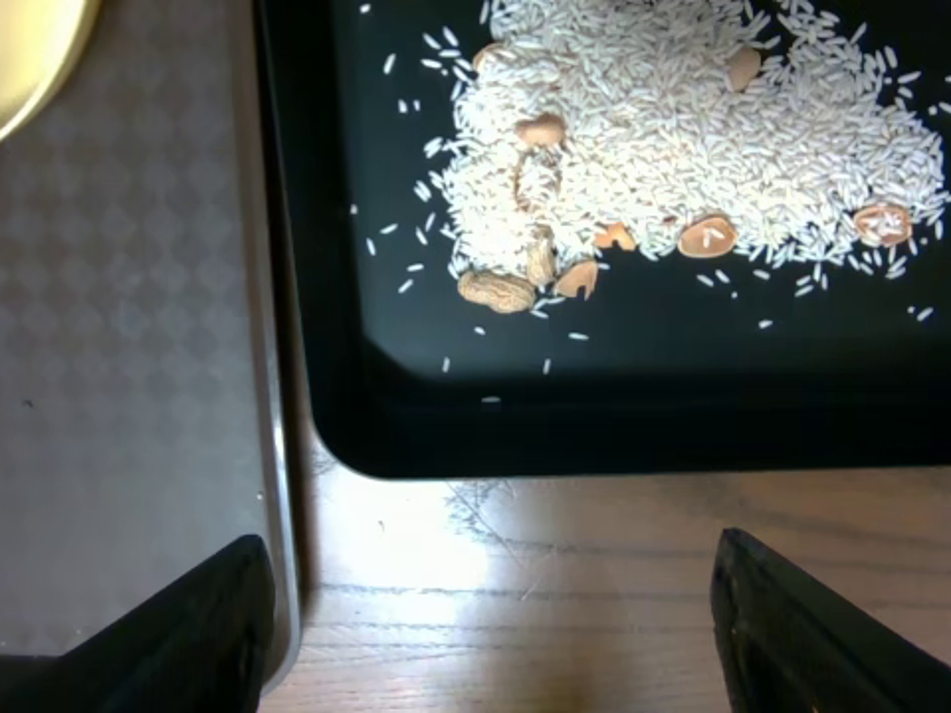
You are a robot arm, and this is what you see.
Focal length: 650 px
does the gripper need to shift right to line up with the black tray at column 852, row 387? Yes.
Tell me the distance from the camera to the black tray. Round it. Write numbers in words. Twenty-four centimetres.
